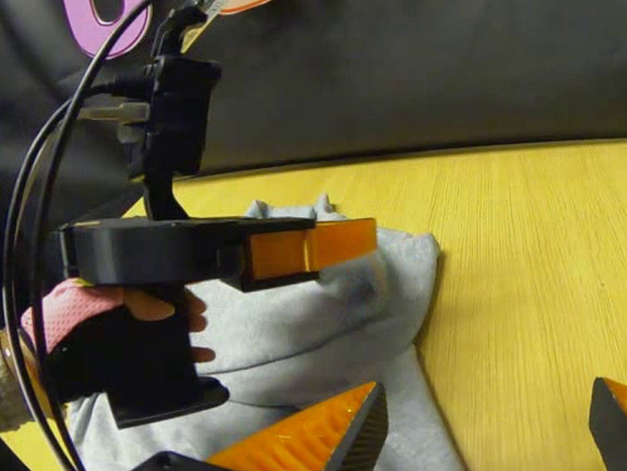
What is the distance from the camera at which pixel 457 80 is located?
1.807 ft

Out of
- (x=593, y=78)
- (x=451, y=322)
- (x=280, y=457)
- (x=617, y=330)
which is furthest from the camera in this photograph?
(x=593, y=78)

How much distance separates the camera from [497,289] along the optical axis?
13.95 inches

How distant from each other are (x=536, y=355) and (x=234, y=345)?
27.9 cm

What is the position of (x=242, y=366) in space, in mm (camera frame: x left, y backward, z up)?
(76, -365, -135)

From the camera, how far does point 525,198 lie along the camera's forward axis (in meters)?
0.451

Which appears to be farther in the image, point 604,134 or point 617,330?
point 604,134

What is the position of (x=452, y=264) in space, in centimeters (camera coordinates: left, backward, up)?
(-14.4, -40.6, -3.5)

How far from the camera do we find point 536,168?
1.642 ft

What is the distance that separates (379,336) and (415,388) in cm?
6.8

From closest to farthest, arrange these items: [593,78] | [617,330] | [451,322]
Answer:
[617,330], [451,322], [593,78]

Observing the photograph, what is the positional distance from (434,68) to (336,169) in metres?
0.245

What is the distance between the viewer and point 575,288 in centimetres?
31.5

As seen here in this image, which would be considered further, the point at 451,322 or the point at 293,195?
the point at 293,195

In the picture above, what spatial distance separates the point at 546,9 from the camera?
444 mm

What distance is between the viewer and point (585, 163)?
472 millimetres

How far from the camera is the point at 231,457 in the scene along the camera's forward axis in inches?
4.00

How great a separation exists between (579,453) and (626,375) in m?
0.085

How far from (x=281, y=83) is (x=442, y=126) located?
28.2 cm

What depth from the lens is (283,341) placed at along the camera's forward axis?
367 millimetres

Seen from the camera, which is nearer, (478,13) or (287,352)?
(287,352)

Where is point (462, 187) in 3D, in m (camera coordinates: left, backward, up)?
(-0.200, -0.518, 0.074)

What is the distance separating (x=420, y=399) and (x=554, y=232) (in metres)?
0.262
